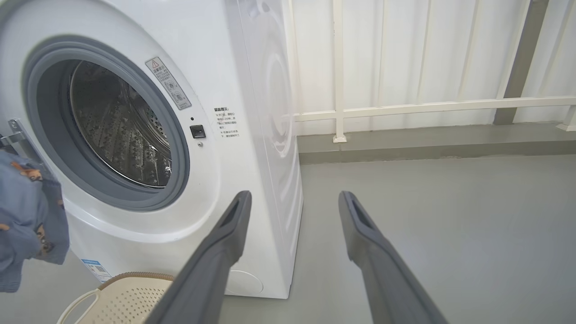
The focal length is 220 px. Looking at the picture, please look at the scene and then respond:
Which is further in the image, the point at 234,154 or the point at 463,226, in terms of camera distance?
the point at 463,226

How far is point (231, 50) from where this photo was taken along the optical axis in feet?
0.909

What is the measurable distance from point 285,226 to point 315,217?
0.293 meters

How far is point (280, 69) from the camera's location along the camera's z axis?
48.8 cm

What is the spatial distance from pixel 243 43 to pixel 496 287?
0.722m

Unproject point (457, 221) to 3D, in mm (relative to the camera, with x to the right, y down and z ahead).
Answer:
(523, 187, 674)

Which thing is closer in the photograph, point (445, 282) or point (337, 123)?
point (445, 282)

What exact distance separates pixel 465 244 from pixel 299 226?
0.475 meters

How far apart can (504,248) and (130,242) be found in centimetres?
93.7

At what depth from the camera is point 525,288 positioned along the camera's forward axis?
1.522 ft

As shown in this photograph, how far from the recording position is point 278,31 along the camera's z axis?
46.7cm

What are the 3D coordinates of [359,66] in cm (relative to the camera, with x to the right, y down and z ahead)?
(31.6, -42.0, 98.7)

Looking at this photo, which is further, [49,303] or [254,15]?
[49,303]

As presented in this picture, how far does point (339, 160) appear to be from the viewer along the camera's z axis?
1.093 m

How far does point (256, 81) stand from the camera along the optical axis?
346 millimetres

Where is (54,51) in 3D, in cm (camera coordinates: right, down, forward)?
(-36.5, -17.0, 32.2)

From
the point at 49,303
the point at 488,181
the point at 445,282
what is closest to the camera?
the point at 445,282

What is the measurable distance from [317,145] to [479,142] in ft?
2.332

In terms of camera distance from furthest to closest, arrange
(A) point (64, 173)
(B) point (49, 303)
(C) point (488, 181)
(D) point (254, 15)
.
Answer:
(C) point (488, 181)
(B) point (49, 303)
(A) point (64, 173)
(D) point (254, 15)

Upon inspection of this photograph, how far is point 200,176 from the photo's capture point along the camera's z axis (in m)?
0.401

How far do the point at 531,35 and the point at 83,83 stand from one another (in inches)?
59.37

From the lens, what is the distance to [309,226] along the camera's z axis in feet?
2.482

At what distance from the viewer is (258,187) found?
36.8cm
